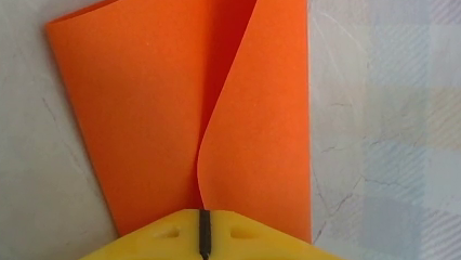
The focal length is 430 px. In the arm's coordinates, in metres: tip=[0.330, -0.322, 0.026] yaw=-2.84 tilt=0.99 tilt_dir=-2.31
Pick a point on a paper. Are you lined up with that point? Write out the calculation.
Paper: pixel (175, 83)
Going straight down, the gripper lands at: (179, 227)
Gap right in the picture ≈ -0.007 m
Gap up in the picture ≈ 0.034 m
Picture right, in the arm's axes = (cos(yaw), sin(yaw)) = (cos(-2.84), sin(-2.84)) = (-0.955, -0.297)
Picture up, in the arm's axes = (-sin(yaw), cos(yaw)) = (0.297, -0.955)
Move = gap right × picture right + gap up × picture up = -0.007 × (-0.955, -0.297) + 0.034 × (0.297, -0.955) = (0.017, -0.030) m
Goal = tip + move = (0.330, -0.322) + (0.017, -0.030) = (0.347, -0.352) m
Distance to move = √(0.017² + (-0.030)²) = 0.034 m
Lined up (within 0.02 m)? 0.034 ≥ 0.02, so no
